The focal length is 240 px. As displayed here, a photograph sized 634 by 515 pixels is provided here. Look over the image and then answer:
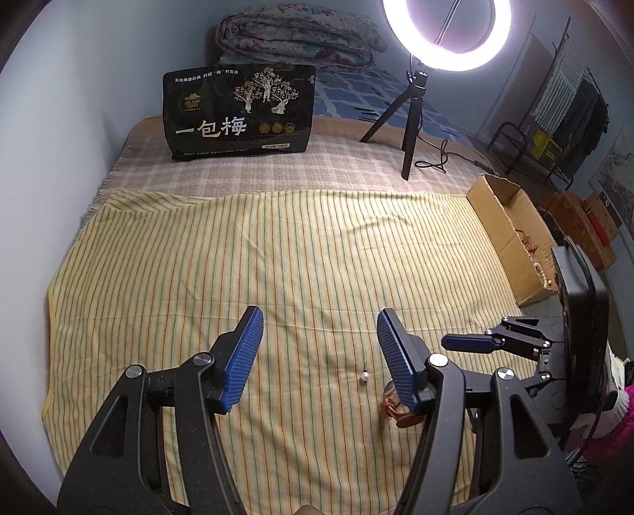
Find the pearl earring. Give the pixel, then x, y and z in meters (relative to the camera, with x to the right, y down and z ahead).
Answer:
(363,376), at (0.043, 0.119, 0.205)

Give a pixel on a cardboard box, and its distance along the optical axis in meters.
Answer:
[511, 238], 0.308 meters

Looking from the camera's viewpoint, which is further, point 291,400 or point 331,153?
point 331,153

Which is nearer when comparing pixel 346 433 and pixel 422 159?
pixel 346 433

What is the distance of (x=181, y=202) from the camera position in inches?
10.93

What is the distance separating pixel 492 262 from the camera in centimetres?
33.2

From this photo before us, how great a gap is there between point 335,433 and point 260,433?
0.066m

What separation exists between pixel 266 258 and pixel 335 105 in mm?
547

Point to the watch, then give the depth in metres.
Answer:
[390,406], 0.183 metres

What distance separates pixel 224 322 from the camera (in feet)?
0.691

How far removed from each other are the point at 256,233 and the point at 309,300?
10.0 cm

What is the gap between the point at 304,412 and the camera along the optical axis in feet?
0.589

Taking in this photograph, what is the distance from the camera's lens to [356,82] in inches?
32.48

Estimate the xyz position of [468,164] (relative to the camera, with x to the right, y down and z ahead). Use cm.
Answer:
(40.1, -22.7, 53.2)

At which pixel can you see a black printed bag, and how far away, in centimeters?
[238,111], 31.2 centimeters

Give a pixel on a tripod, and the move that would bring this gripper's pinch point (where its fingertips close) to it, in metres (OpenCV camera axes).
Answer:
[412,119], offset (0.168, -0.267, 0.236)

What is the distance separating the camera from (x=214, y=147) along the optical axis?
33.4 cm

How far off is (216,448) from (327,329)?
193 mm

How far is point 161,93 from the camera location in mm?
430

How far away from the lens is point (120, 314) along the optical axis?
0.598ft

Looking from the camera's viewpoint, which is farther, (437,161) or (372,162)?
(437,161)

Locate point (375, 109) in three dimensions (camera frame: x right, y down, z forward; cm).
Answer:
(17.8, -43.7, 65.5)
